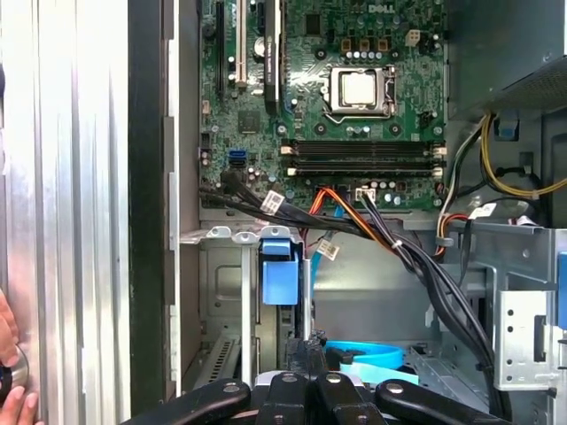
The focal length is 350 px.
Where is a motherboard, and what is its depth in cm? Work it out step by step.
Location: (322, 90)
Edges: (202, 104), (443, 104)
Size in pixels = 443 - 202 = 241 px
True size ~ 24.3 cm
Distance = focal length * true size / size in pixels = 350 * 24.3 / 241 = 35.3 cm
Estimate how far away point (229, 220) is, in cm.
36.0
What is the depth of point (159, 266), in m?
0.194
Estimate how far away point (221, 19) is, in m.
0.344
